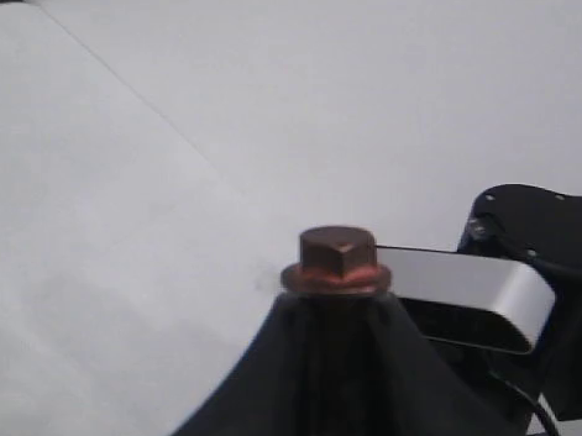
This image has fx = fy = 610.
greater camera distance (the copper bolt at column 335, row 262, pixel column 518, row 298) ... pixel column 518, row 298
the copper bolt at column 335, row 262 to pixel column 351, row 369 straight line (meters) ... 0.019
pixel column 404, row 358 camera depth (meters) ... 0.090
